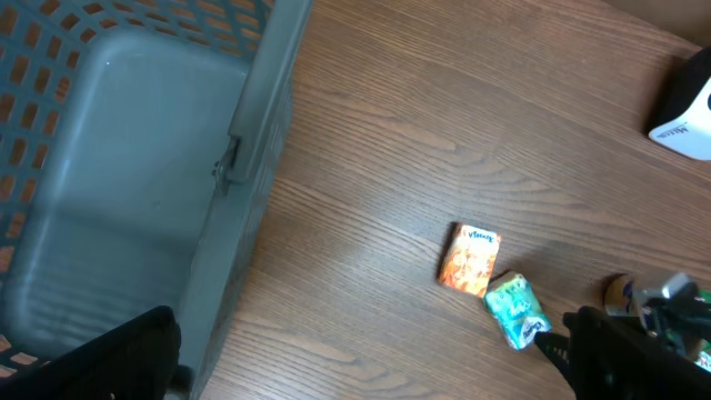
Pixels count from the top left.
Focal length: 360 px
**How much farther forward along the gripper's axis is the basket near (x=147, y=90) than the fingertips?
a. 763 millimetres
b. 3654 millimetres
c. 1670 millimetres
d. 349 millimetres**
d

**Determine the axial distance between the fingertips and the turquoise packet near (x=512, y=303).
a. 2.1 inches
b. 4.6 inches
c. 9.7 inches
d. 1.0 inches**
c

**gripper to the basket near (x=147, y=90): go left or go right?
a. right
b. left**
b

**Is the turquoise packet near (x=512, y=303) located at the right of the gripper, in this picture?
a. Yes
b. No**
a

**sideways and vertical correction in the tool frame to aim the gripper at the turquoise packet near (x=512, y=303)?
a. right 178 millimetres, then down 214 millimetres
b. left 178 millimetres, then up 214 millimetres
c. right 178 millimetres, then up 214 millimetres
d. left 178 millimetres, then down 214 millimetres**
a

